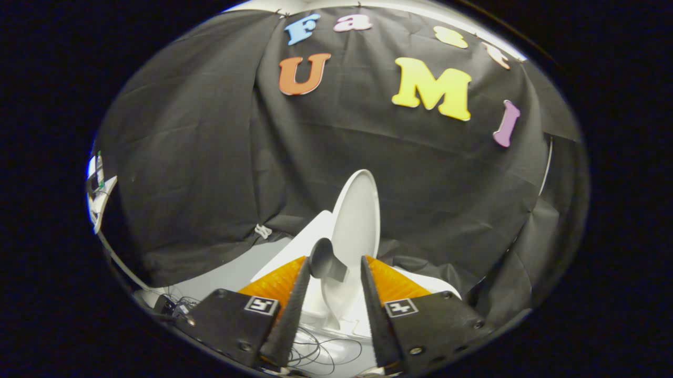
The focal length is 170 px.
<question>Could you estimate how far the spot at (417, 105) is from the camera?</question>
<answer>65.5 centimeters, roughly.</answer>
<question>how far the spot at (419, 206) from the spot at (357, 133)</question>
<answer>roughly 58.7 centimeters</answer>
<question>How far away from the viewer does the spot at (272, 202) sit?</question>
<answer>Somewhere near 122.9 centimeters.</answer>
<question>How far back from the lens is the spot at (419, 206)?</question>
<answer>That's 90.9 centimeters.</answer>
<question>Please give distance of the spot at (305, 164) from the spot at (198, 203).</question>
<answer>Straight line: 78.6 centimeters.</answer>
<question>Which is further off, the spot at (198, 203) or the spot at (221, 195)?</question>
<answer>The spot at (221, 195) lies farther out.</answer>
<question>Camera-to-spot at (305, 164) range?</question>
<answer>Depth: 107.3 centimeters.</answer>
